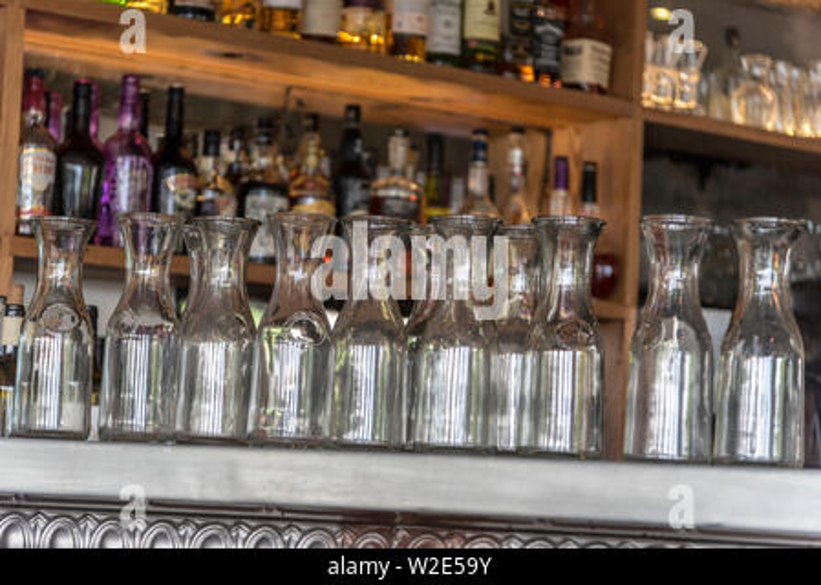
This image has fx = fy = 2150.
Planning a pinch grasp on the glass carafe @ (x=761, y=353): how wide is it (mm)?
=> approx. 92 mm
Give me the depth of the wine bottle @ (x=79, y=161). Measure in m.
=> approx. 3.740 m
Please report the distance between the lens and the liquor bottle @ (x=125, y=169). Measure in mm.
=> approx. 3760 mm
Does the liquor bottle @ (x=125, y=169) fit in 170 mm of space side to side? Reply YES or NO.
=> YES
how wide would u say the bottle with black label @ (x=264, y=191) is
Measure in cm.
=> approx. 8.3 cm
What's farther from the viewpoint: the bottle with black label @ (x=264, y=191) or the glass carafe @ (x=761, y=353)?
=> the bottle with black label
